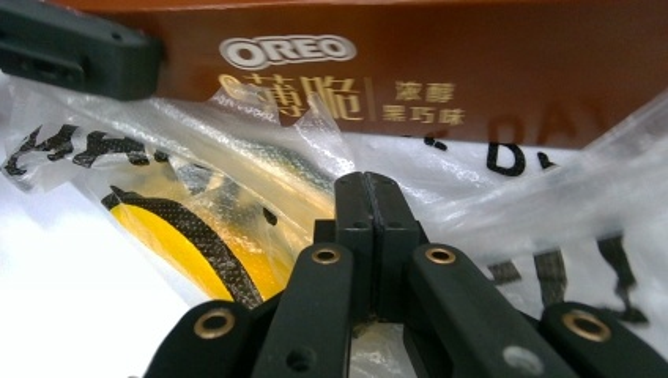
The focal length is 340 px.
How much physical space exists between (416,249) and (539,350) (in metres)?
0.030

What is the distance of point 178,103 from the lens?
0.501 feet

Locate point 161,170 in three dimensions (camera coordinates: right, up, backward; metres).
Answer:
(-0.070, 0.007, -0.139)

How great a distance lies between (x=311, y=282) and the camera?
65 millimetres

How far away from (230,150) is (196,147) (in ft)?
0.063

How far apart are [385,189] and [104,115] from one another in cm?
13.1

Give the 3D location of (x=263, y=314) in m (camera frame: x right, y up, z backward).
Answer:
(-0.013, -0.024, -0.066)

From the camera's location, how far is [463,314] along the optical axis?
0.185 ft

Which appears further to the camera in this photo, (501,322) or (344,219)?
(344,219)

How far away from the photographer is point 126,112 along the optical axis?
0.492 feet

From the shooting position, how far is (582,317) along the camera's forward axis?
2.30 inches

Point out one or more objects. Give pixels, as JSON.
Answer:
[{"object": "box", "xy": [471, 63]}]

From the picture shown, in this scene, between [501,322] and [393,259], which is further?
[393,259]

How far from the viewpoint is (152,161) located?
143 mm

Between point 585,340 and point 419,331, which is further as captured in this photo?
point 419,331

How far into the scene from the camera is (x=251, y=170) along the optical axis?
0.435 ft

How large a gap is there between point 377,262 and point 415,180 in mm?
74

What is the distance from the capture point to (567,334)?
0.182 ft
